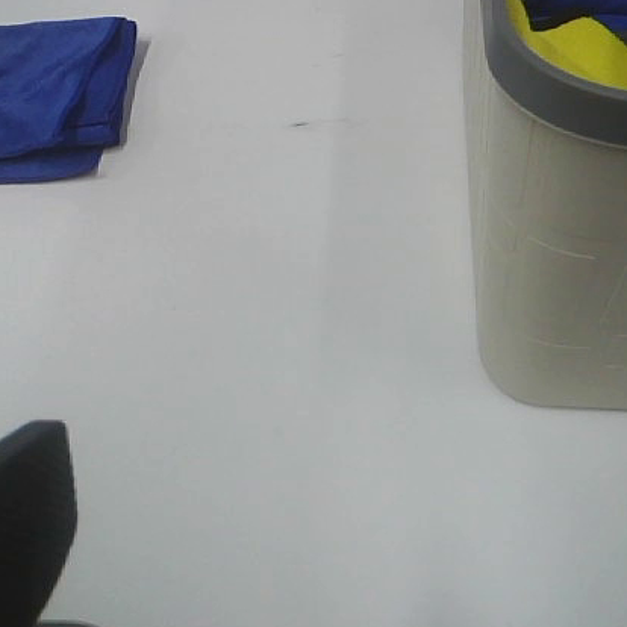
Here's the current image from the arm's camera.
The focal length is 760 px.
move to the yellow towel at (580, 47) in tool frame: Right by 14.2 centimeters / up by 3.5 centimeters / forward by 37.2 centimeters.
